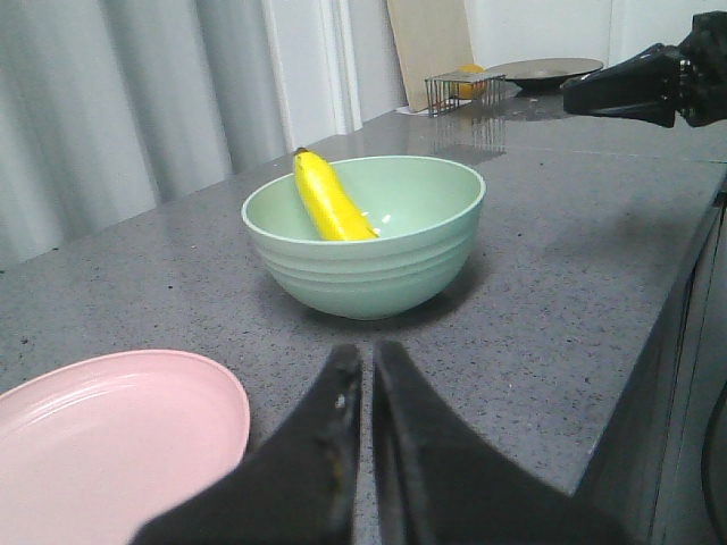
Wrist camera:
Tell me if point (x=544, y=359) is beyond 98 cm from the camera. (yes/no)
no

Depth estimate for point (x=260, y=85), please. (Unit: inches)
approximately 35.0 in

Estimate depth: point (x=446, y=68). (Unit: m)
approximately 1.223 m

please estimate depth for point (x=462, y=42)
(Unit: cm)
approximately 125.3 cm

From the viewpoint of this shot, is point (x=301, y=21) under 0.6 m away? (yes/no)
no

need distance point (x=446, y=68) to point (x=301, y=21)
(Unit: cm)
approximately 41.9 cm

